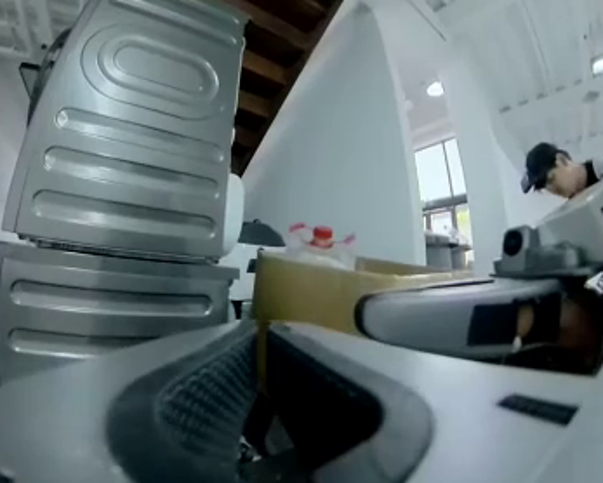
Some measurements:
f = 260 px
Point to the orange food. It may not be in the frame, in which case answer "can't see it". can't see it
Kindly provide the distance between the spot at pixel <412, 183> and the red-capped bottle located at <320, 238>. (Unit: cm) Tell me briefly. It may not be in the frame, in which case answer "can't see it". About 57.6 cm.
